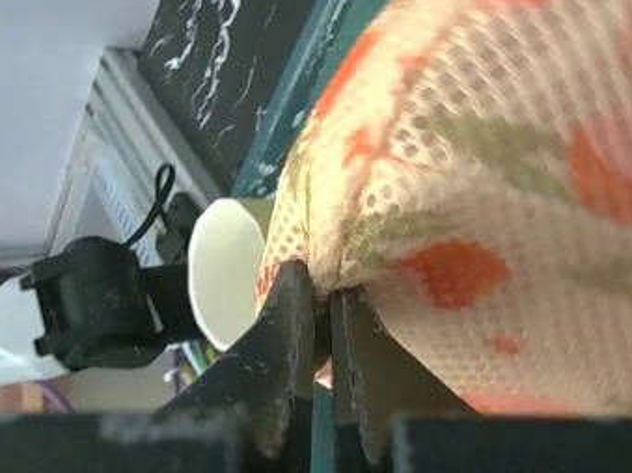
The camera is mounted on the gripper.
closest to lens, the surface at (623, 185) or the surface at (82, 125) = the surface at (623, 185)
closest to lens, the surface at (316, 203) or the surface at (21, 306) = the surface at (316, 203)
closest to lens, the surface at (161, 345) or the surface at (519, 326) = the surface at (519, 326)
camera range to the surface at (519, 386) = 5.3 in
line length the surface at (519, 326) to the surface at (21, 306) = 17.4 in
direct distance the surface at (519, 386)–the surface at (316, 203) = 2.0 in
